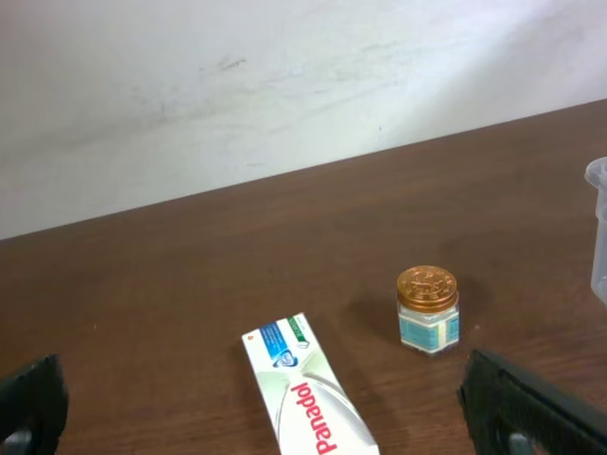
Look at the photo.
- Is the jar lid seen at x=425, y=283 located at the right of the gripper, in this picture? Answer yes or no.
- Yes.
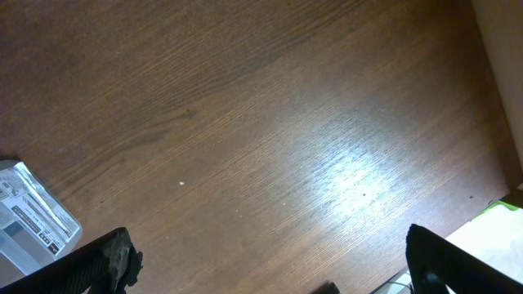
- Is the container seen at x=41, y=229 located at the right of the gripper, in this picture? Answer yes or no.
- No.
